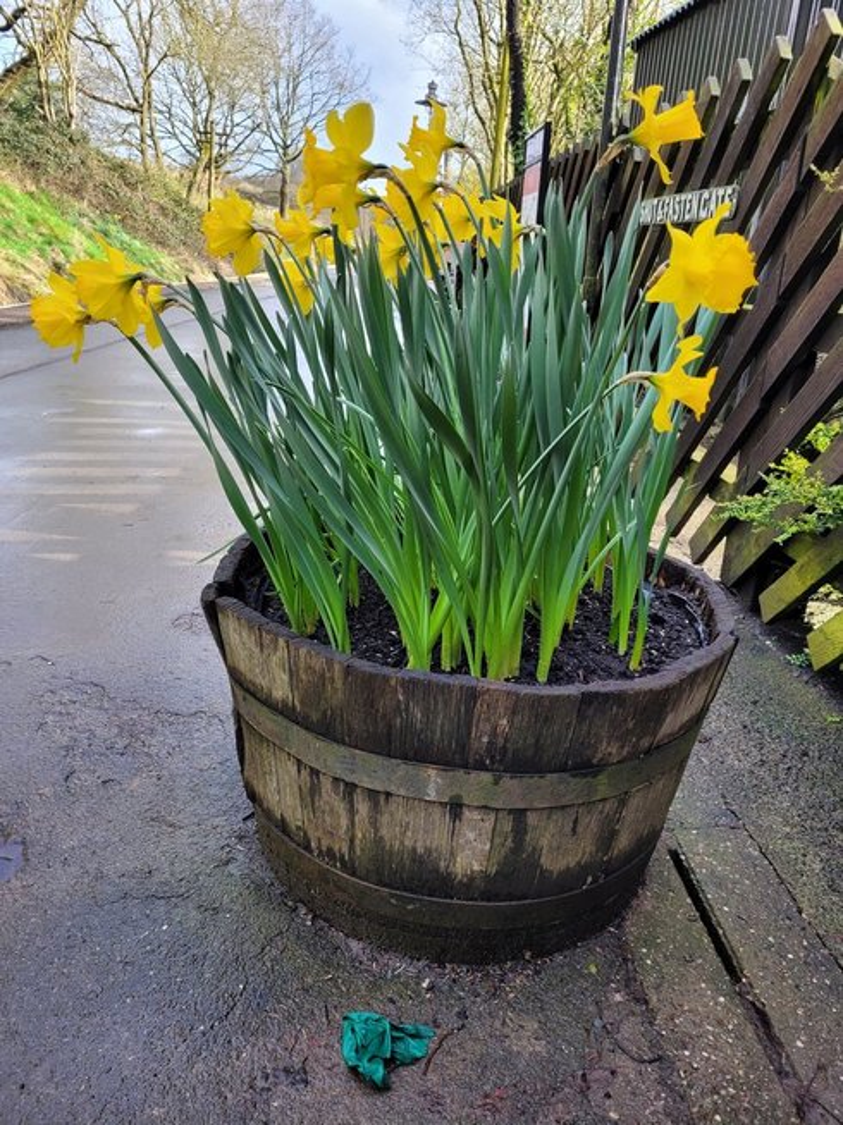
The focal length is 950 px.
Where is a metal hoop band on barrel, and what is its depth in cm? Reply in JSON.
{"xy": [460, 780], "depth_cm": 105.5}
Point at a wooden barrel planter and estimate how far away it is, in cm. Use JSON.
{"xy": [456, 783], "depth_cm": 105.7}
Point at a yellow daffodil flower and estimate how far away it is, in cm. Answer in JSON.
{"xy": [706, 269], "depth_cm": 85.9}
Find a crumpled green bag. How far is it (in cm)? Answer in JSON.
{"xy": [381, 1045], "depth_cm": 109.2}
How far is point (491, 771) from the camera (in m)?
1.049
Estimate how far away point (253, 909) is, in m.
1.286
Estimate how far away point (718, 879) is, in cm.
136.8
